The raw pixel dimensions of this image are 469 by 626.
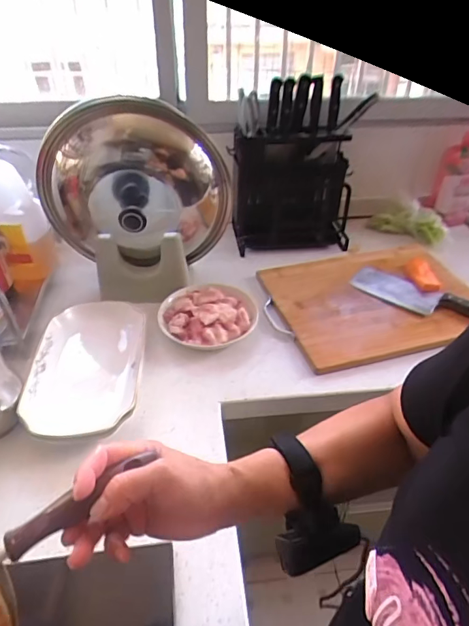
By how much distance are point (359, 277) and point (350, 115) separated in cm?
31.7

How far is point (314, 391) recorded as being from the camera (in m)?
0.71

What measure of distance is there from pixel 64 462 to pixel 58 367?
0.17 metres

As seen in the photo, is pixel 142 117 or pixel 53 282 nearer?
pixel 142 117

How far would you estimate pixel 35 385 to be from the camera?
67.6 cm

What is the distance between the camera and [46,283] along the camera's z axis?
894 millimetres

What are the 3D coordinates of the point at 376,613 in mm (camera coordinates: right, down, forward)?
(81, 172, 258)

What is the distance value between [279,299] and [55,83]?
89.63 inches

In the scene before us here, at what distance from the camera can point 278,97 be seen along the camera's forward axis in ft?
2.72

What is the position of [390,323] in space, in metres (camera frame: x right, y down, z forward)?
(0.280, 0.018, 0.813)

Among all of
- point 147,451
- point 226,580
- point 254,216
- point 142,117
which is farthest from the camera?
point 254,216

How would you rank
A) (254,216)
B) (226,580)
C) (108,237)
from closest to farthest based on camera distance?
1. (226,580)
2. (108,237)
3. (254,216)

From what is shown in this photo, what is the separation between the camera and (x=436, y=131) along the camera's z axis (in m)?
1.00

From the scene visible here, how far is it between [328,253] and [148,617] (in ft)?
2.41

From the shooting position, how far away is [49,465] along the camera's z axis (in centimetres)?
61.7

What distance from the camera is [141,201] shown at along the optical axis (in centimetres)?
86.3

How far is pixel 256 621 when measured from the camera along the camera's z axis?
44.50 inches

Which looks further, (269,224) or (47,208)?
(269,224)

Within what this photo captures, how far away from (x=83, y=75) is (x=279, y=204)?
4.875ft

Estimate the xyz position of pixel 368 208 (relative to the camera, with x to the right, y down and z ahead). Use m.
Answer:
(0.316, -0.248, 1.070)

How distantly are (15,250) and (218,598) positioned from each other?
0.67 meters

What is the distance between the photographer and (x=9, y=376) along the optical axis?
2.119ft

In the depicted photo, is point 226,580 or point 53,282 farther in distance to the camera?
point 53,282
